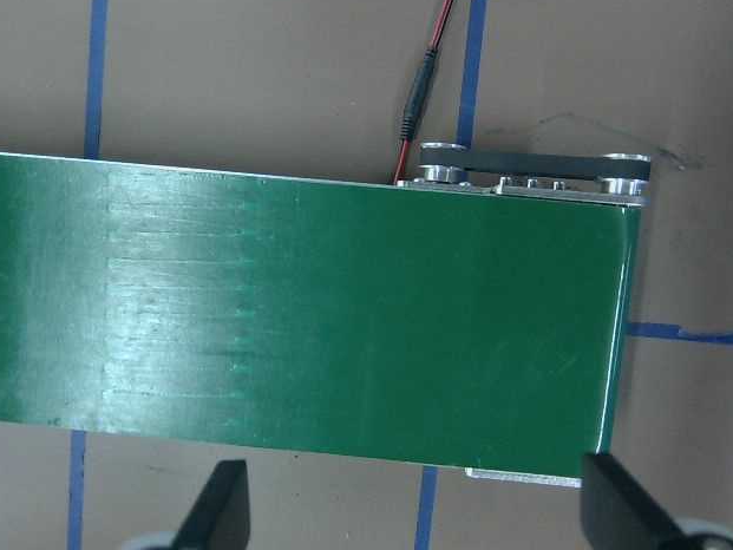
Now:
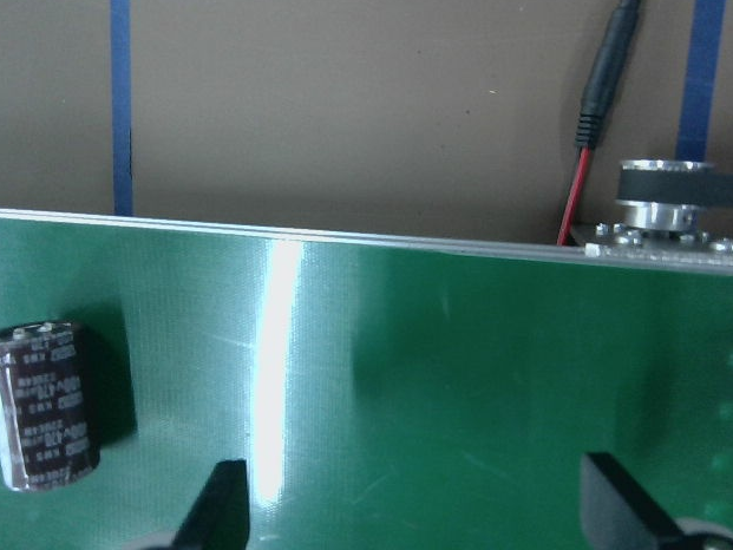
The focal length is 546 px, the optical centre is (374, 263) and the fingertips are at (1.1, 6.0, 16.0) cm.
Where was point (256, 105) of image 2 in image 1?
[196, 101]
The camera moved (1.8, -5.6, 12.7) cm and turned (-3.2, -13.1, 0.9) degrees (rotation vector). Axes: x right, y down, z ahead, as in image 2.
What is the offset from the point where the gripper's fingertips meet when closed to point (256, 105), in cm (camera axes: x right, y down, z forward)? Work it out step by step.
Same point in image 1: (196, 101)
Lens distortion: small
Without the rotation = (196, 101) rotated by (3.2, 13.1, -0.9) degrees = (322, 77)
Disparity in x = 322 - 256 = 66 px
Pixels from centre = 322 - 374 = -52 px
Depth = (focal length · move right - pixels from centre · move ahead) / disparity = (546 · 1.8 - (-52) · 12.7) / 66 = (982.8 - (-660.4)) / 66 = 1643.2 / 66 = 24.9 cm
Right of the camera = (x - centre x) · depth / focal length = (256 - 374) · 24.9 / 546 = -5.4 cm
Down from the camera = (y - centre y) · depth / focal length = (105 - 263) · 24.9 / 546 = -7.2 cm
From the fingertips = (right, down, depth) - fingertips = (-5.4, -7.2, 24.9) - (1.1, 6.0, 16.0) = (-6.5, -13.2, 8.9) cm
Between the fingers? no
